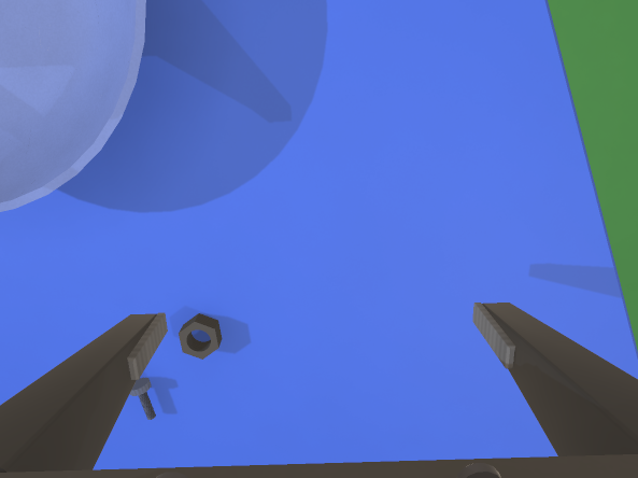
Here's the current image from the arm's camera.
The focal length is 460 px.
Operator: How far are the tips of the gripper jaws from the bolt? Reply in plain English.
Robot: 0.135 meters away.
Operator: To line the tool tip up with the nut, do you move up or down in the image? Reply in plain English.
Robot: Looks like down.
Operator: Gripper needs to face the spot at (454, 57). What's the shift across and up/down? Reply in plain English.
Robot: 0.053 meters right and 0.065 meters up should do it.
